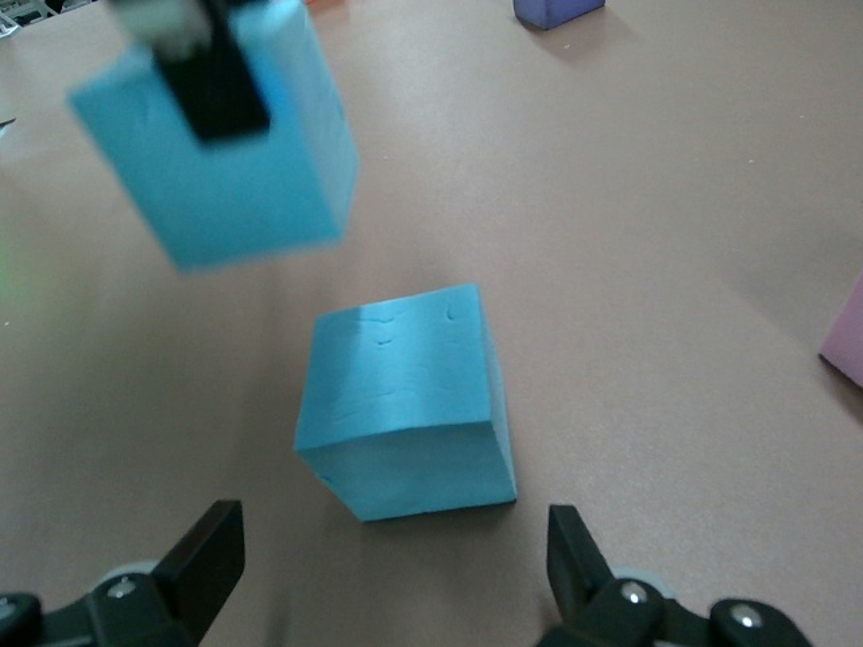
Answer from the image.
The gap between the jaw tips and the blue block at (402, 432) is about 1.2 in.
